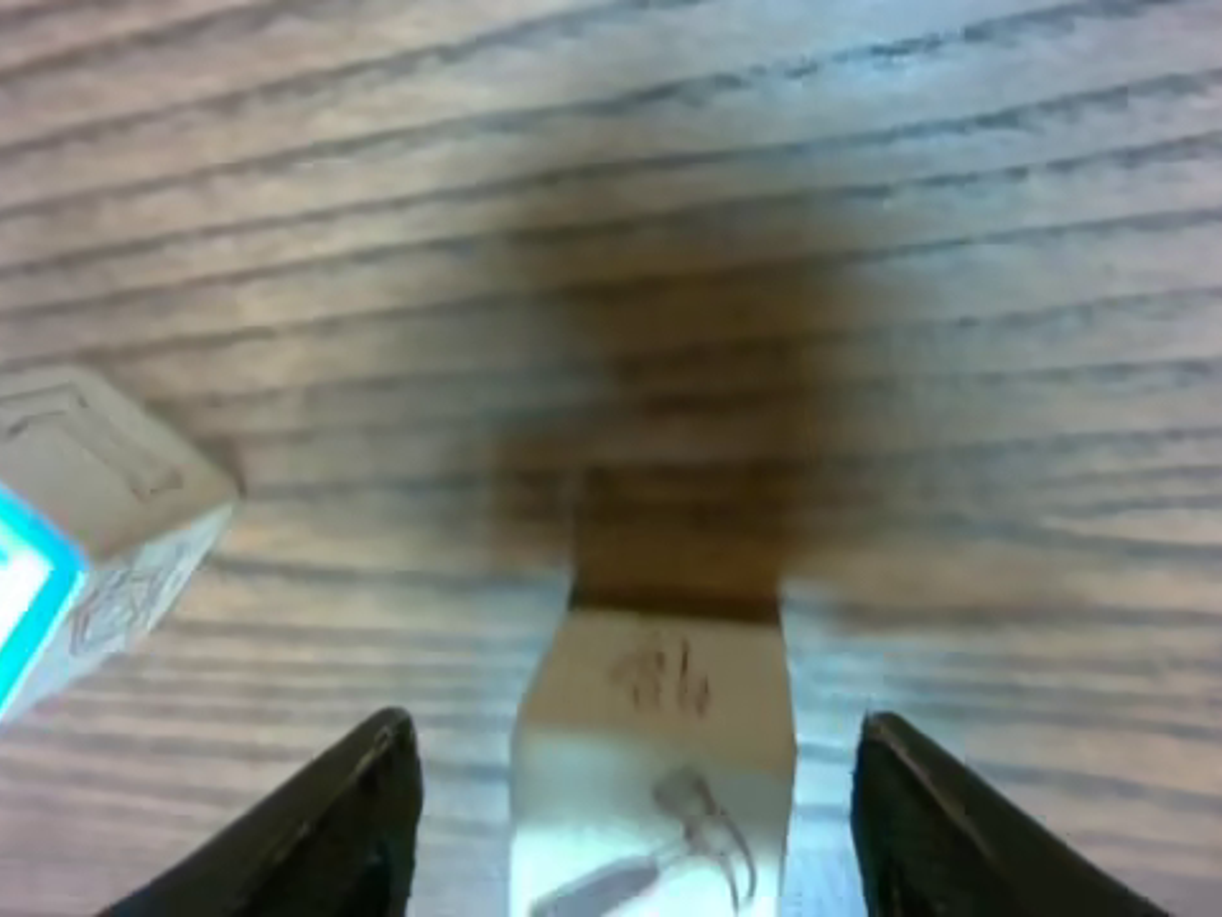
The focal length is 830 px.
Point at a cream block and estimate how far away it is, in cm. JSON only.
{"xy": [658, 762], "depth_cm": 8.5}
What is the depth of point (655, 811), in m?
0.085
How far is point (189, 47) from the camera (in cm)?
10.4
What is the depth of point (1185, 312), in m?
0.097
